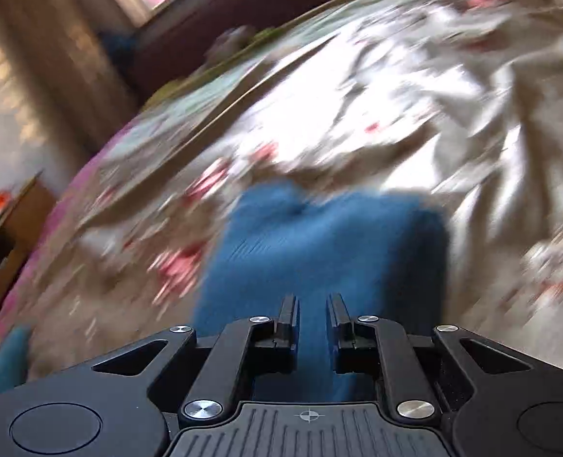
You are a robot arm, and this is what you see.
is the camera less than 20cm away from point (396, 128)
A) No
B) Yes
A
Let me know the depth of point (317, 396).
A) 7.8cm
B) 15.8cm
B
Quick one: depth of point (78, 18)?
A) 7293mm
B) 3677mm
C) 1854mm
C
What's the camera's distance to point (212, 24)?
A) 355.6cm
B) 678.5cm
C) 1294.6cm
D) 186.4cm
D
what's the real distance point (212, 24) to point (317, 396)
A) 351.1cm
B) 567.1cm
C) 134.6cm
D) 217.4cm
D
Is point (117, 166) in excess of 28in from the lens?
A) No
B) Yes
B
